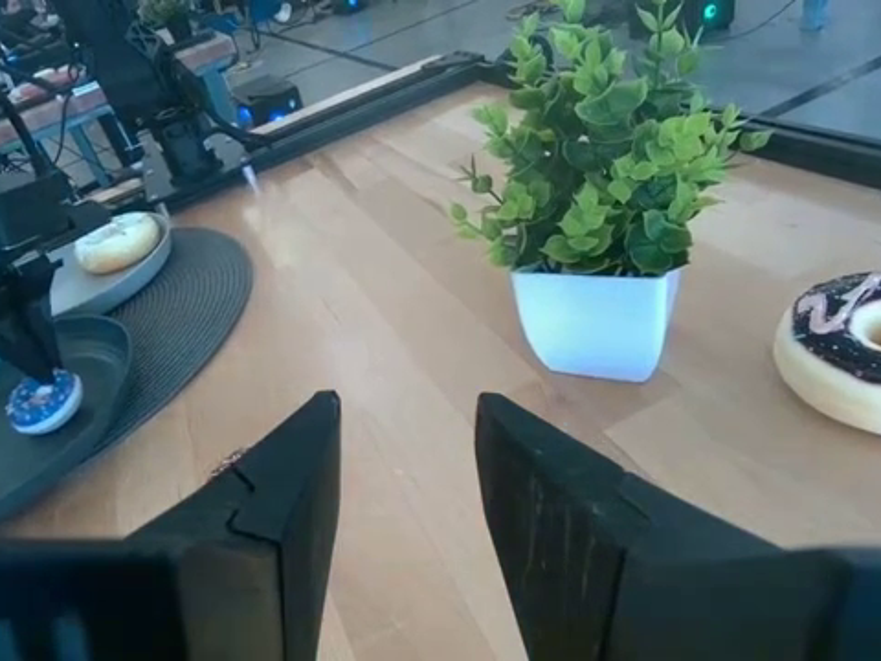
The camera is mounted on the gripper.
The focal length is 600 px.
1. how far to strafe and how far to raise or lower to aim at the small green potted plant
Measure in millimeters. Leave out the unit. Count right and up as positive.
84, 28
2. Tell me how far the end effector's fingertips are from the chocolate-striped donut. Measure in millimeters. Leave out the unit.
221
3. how far till the fingertips are even with the small green potted plant
Measure in millimeters. Leave out the unit.
136
